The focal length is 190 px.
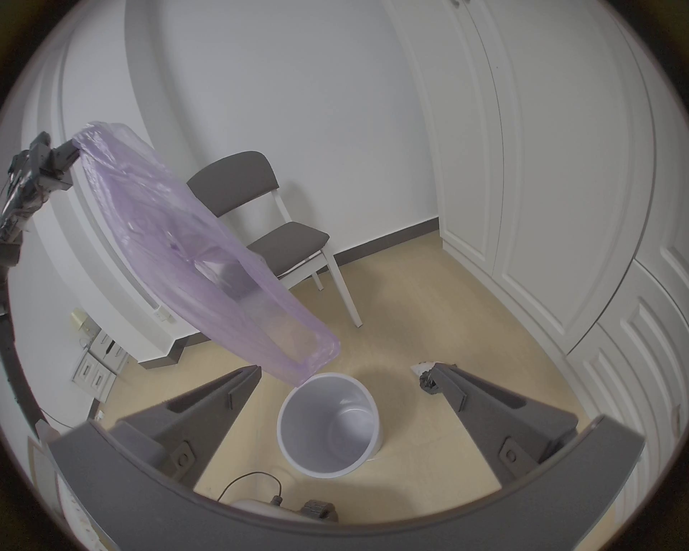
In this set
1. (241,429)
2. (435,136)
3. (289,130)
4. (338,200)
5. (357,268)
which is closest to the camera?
(241,429)

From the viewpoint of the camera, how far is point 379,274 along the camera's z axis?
100.7cm

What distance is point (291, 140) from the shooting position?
2.491 ft

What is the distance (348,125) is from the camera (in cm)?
75.6

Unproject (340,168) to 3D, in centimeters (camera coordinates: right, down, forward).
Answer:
(-2.1, -54.9, 87.4)

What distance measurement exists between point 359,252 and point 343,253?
105 mm

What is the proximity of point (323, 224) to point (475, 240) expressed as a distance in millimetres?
767

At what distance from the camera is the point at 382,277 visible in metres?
0.981

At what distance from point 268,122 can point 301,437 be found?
47.47 inches

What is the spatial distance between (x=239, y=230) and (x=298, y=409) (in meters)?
0.941

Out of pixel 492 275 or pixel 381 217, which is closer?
pixel 492 275

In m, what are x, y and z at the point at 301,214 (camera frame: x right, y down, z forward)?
(-0.235, -0.335, 0.977)

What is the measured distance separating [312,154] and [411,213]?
668mm

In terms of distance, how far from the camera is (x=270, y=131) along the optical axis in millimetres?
713

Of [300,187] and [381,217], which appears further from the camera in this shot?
[381,217]

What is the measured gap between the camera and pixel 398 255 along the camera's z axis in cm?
108.5

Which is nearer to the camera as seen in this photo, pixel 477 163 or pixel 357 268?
pixel 477 163

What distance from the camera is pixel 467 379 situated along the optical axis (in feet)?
0.220

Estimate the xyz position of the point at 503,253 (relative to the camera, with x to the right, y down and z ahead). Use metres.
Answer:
(0.551, -0.078, 0.520)

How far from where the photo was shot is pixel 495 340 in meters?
0.524

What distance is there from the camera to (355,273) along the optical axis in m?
1.090

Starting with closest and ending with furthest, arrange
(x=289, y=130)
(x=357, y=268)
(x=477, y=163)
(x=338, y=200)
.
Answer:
(x=477, y=163), (x=289, y=130), (x=338, y=200), (x=357, y=268)

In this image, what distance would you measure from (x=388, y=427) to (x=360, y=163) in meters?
1.118
